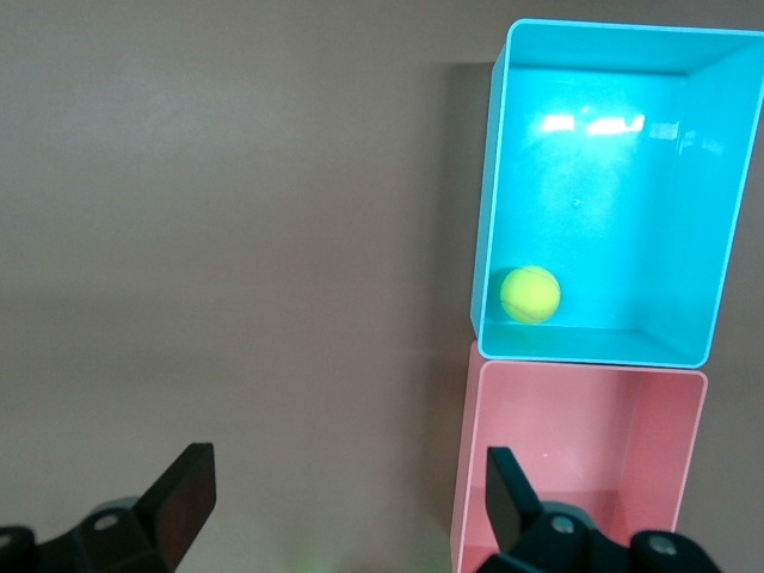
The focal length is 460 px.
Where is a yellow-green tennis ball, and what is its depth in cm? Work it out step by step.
Location: (529, 293)
Endpoints: (500, 294), (560, 294)
Size in the image = 560 - 500 = 60 px
Real size: about 6.4 cm
Distance = focal length * real size / size in the image = 460 * 6.4 / 60 = 49.1 cm
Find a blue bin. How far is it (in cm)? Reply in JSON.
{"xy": [622, 125], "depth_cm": 52.3}
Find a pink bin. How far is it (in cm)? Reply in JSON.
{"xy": [601, 436], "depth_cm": 59.9}
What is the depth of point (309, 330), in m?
0.571
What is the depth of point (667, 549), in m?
0.093
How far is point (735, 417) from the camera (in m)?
0.595
